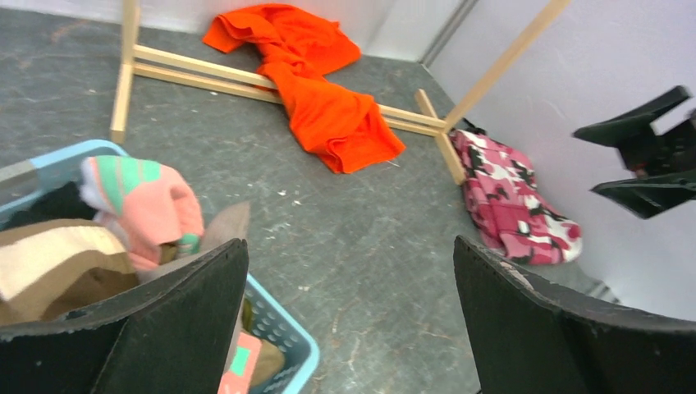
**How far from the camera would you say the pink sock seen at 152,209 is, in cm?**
24.4

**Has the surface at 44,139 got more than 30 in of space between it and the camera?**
No

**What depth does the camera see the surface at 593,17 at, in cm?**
72.2

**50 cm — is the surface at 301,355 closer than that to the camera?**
Yes

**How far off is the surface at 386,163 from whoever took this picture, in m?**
0.661

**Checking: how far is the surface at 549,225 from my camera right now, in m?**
0.739

